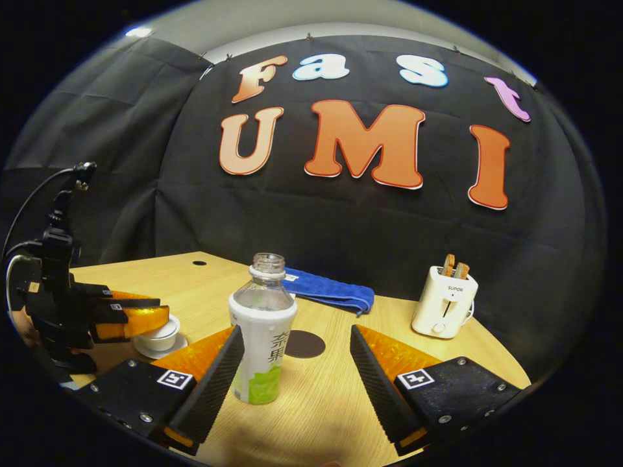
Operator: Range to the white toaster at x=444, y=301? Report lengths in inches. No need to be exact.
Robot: 12 inches, roughly.
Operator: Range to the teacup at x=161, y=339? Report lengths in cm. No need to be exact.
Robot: Close to 17 centimeters.
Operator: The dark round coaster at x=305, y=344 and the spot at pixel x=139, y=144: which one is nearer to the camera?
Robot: Looks like the dark round coaster at x=305, y=344.
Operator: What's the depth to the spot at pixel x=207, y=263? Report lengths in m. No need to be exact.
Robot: Estimated at 0.65 meters.
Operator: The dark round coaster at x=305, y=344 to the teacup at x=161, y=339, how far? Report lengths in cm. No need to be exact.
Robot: roughly 21 centimeters
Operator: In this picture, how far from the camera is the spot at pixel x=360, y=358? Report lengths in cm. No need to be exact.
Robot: About 11 centimeters from the camera.
